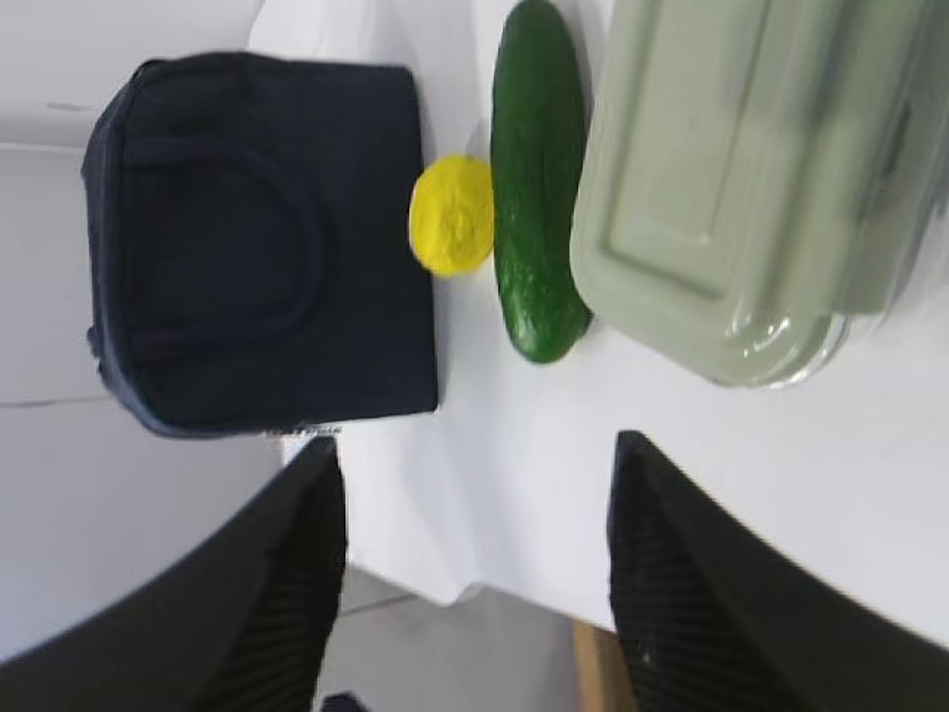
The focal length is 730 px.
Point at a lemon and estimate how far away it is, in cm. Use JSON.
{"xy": [452, 199], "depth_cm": 37.8}
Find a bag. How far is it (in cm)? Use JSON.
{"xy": [261, 292], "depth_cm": 41.0}
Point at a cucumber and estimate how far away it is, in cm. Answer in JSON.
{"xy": [539, 122], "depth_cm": 31.4}
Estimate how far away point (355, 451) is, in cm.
61.4
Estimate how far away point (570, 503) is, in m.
0.356
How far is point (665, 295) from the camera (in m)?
0.212
